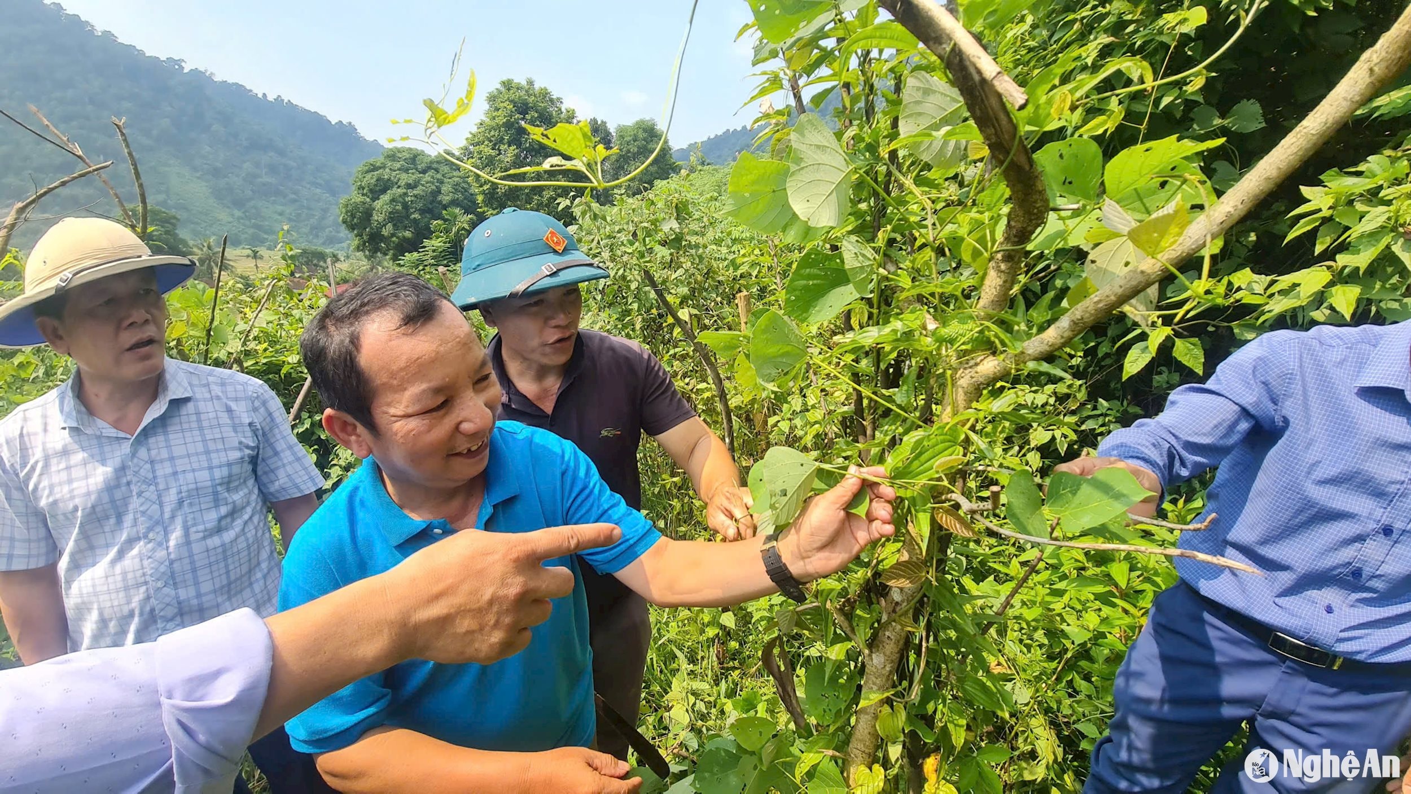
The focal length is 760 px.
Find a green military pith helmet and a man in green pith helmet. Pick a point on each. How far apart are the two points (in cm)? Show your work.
Green military pith helmet: at (520, 259), depth ≈ 129.4 cm
Man in green pith helmet: at (591, 411), depth ≈ 133.2 cm
Gap in the image plane ≈ 28.7 cm
Depth gap = 133.2 - 129.4 = 3.8 cm
Total distance = √(gap in the image plane² + depth gap²) = √(28.7² + 3.8²) = 29.0 cm
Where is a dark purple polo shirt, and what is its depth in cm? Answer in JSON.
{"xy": [603, 406], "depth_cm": 133.7}
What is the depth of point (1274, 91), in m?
1.646
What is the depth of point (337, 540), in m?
0.835
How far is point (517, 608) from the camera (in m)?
0.733
